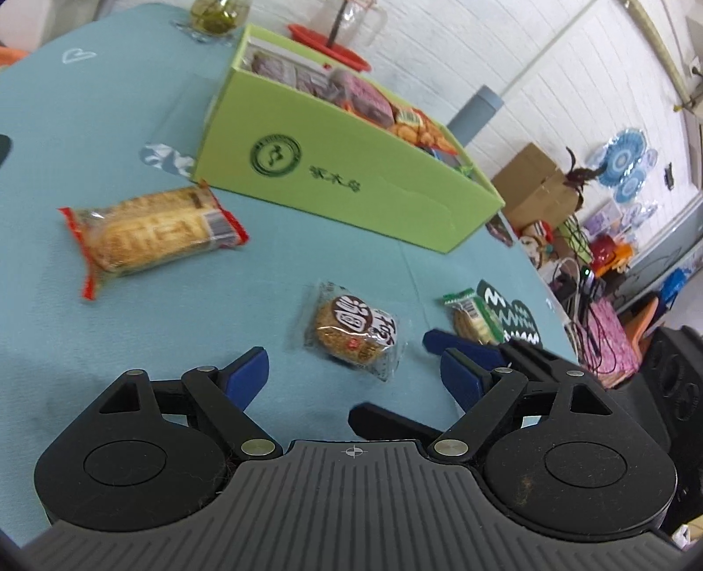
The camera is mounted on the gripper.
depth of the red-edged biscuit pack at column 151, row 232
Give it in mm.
I'd estimate 141 millimetres.

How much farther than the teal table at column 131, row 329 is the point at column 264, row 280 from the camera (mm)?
My estimate is 68 millimetres.

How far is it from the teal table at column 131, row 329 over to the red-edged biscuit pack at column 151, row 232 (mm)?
Straight line: 50 millimetres.

